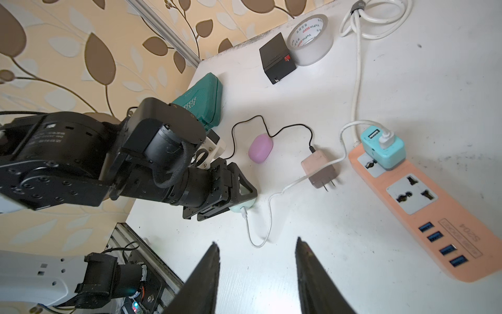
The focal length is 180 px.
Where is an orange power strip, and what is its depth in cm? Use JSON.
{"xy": [459, 215], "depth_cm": 17.2}
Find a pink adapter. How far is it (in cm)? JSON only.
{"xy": [314, 162], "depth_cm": 28.4}
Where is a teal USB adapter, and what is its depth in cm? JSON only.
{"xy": [383, 148], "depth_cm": 19.1}
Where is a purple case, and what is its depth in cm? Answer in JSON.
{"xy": [260, 148], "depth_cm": 37.0}
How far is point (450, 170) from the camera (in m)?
0.209
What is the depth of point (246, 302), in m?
0.286
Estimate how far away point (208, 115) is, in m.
0.512
